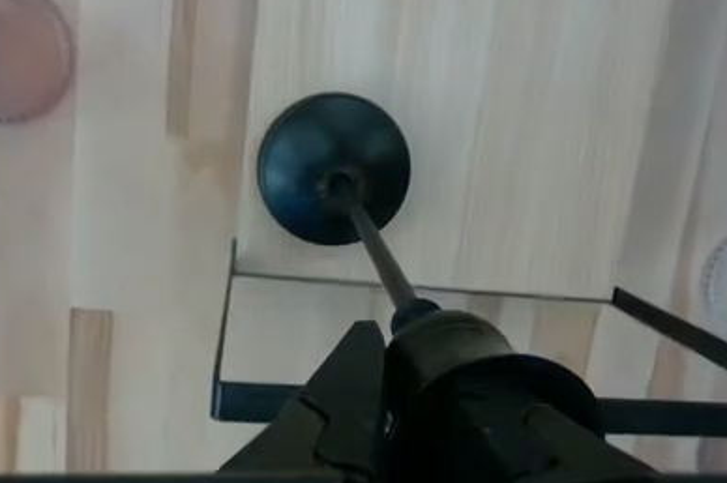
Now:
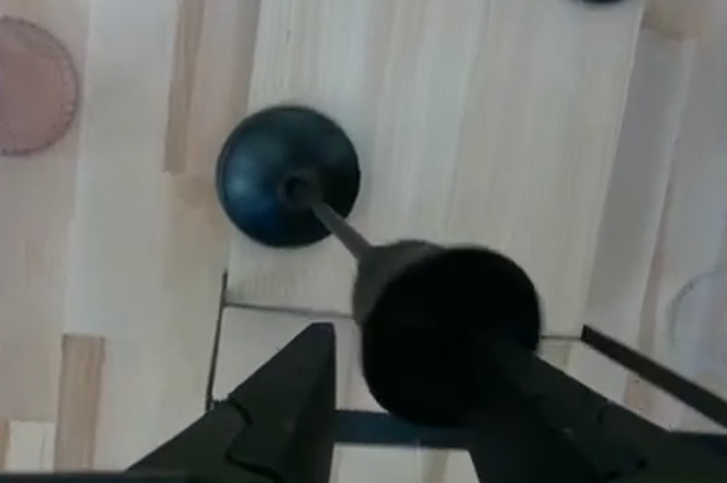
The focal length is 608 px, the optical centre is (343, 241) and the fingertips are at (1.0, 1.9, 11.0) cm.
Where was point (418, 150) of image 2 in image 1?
[437, 112]
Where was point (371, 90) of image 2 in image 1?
[387, 47]
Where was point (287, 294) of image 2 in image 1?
[298, 263]
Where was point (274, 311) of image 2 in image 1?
[284, 280]
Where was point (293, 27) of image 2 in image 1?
out of view
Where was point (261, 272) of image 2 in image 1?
[272, 240]
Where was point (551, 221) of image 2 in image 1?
[580, 197]
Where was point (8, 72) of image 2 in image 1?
out of view
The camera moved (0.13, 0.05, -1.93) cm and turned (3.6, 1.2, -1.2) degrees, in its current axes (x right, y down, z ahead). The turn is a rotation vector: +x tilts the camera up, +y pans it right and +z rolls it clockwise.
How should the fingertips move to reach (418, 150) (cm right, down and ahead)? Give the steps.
Match in image 1: (437, 112)
Lens distortion: small
Without the rotation = (437, 112) rotated by (-3.6, -1.2, 1.2) degrees = (425, 154)
Shift in x = 425 - 418 = 7 px, too small to triangulate
Depth by eye ≈ 33.3 cm
Right of the camera = (x - centre x) · depth / focal length = (418 - 343) · 33.3 / 608 = 4.1 cm
Down from the camera = (y - centre y) · depth / focal length = (150 - 241) · 33.3 / 608 = -5.0 cm
From the fingertips = (right, down, depth) - fingertips = (4.1, -5.0, 33.3) - (1.0, 1.9, 11.0) = (3.1, -6.9, 22.3) cm
Between the fingers? no
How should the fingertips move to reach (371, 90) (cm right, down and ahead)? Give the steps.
Match in image 1: (387, 47)
Lens distortion: small
Without the rotation = (387, 47) rotated by (-3.6, -1.2, 1.2) degrees = (377, 89)
Shift in x = 377 - 371 = 6 px, too small to triangulate
Depth by eye ≈ 32.5 cm
Right of the camera = (x - centre x) · depth / focal length = (371 - 343) · 32.5 / 608 = 1.5 cm
Down from the camera = (y - centre y) · depth / focal length = (90 - 241) · 32.5 / 608 = -8.1 cm
From the fingertips = (right, down, depth) - fingertips = (1.5, -8.1, 32.5) - (1.0, 1.9, 11.0) = (0.5, -10.0, 21.5) cm
Between the fingers? no
